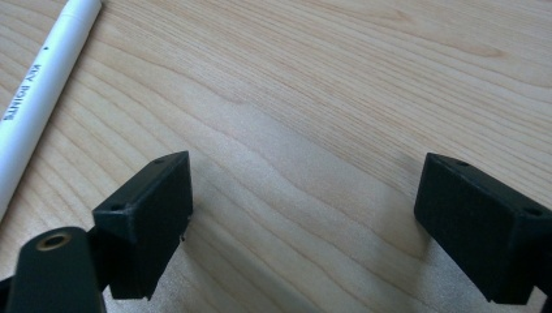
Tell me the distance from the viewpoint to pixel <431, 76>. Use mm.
That's 131 millimetres.
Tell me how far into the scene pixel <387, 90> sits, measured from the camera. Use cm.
Pixel <387, 90> sits about 12.7 centimetres away.
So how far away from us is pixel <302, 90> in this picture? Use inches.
It's 5.0 inches away.
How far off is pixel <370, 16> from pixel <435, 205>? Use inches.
About 4.4 inches, straight-line.
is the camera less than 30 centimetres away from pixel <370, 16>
yes
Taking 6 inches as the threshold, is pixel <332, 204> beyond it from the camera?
no
